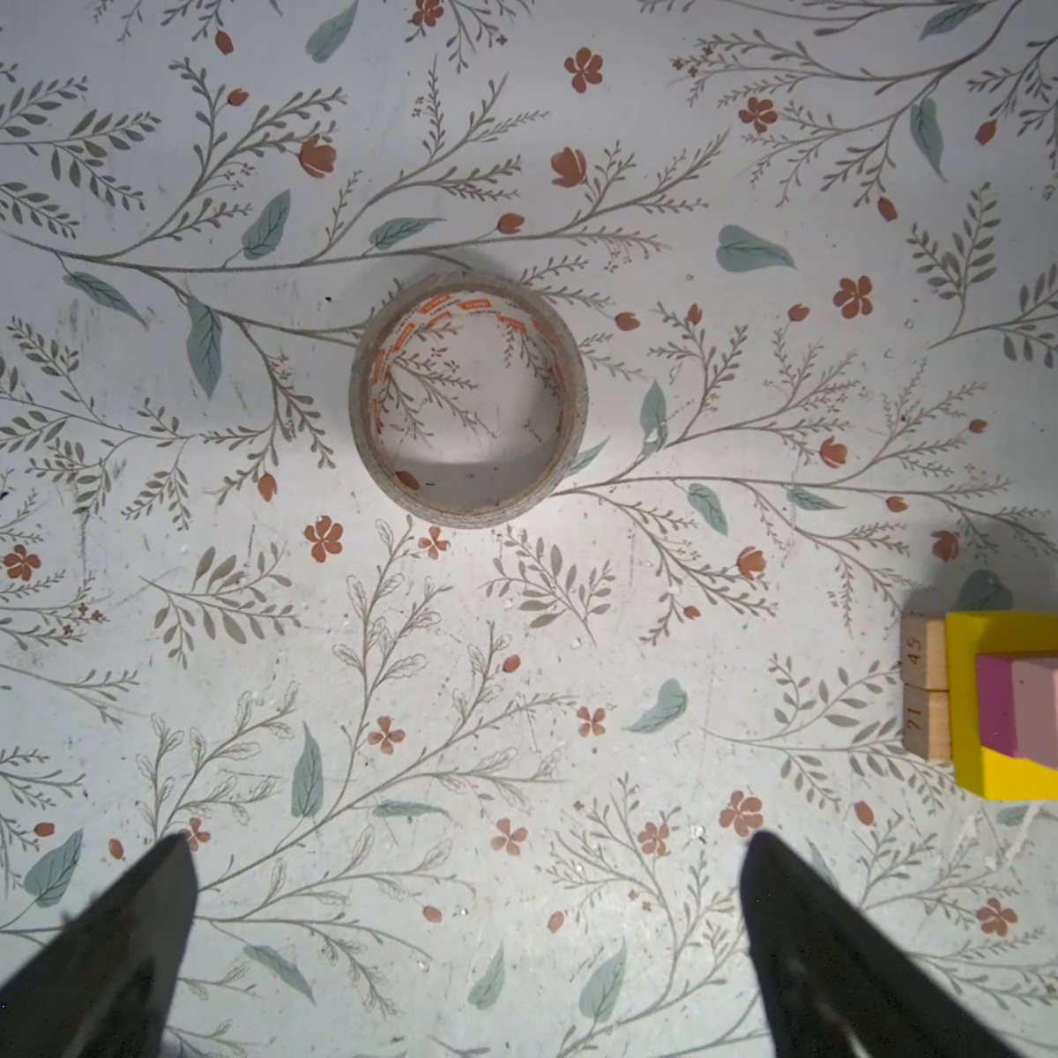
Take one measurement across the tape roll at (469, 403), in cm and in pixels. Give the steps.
Real span ≈ 8.8 cm
Edge pixels: (466, 279), (466, 528)
Apparent span = 528 - 279 = 249 px
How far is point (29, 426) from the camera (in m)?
0.25
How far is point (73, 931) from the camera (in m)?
0.07
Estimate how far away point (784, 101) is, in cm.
24.7
